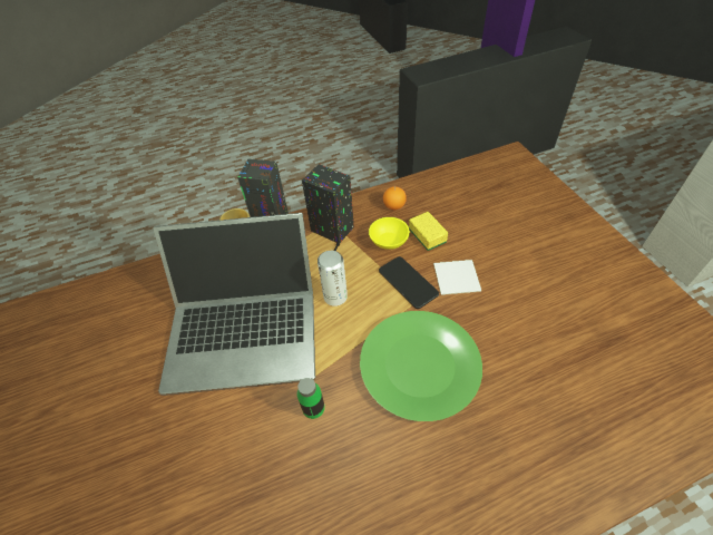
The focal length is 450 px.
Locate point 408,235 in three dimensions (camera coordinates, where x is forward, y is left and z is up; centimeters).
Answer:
(107.6, -12.4, 7.6)

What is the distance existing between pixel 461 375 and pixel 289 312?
15.04 inches

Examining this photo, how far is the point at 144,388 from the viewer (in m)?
0.895

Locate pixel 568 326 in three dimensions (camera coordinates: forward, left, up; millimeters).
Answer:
(938, -443, -122)

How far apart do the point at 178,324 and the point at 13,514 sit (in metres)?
0.411

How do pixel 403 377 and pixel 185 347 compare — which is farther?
pixel 185 347

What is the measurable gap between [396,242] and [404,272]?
10.1cm

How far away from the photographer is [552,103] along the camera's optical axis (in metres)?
2.048

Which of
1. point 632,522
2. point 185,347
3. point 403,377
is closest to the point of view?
point 403,377

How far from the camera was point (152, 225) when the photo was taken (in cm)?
207.7

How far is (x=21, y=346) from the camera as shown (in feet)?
3.187

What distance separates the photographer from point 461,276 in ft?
3.374

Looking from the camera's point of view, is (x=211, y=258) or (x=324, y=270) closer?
(x=324, y=270)

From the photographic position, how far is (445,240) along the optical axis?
3.574ft

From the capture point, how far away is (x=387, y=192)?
1152 millimetres

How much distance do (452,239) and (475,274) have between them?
12.1 centimetres

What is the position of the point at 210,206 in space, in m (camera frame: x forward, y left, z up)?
(2.140, 0.698, 0.289)

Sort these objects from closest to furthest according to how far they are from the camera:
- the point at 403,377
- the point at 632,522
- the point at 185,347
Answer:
the point at 403,377 → the point at 185,347 → the point at 632,522

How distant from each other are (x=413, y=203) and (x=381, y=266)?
0.242 m

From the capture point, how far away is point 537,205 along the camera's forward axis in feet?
3.829

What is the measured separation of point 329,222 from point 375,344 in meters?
0.324

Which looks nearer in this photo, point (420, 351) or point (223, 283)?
point (420, 351)

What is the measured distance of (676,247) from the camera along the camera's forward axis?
5.592 ft
